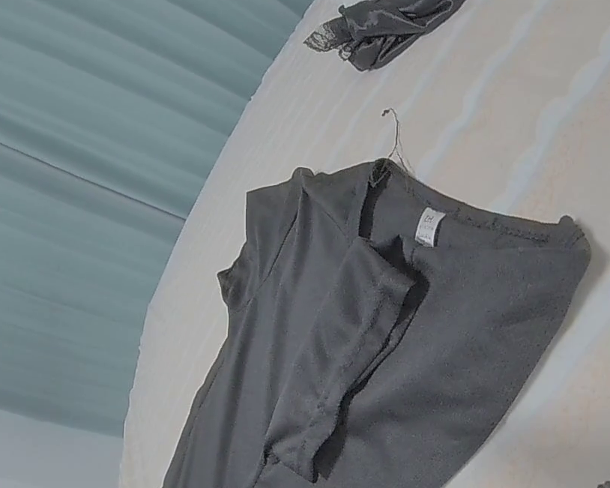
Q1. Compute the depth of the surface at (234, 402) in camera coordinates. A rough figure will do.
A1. Maybe 35cm.

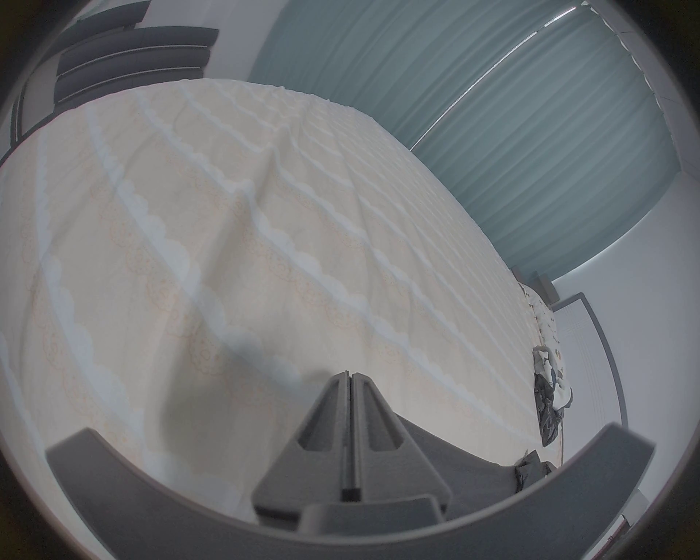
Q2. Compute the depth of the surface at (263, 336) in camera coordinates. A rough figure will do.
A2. Maybe 11cm.

